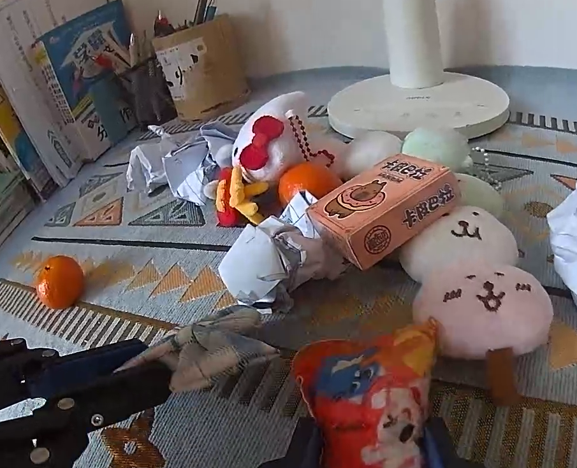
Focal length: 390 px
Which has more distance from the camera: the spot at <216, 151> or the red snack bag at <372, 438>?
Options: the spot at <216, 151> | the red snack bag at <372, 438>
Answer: the spot at <216, 151>
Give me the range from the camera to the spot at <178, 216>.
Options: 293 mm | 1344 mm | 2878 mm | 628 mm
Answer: 293 mm
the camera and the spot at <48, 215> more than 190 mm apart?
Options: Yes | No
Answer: Yes
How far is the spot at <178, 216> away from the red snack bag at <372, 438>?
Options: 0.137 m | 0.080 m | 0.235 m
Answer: 0.235 m
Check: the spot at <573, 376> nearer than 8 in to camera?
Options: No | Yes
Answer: Yes
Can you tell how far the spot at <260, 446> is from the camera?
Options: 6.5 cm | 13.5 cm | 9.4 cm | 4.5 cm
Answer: 13.5 cm
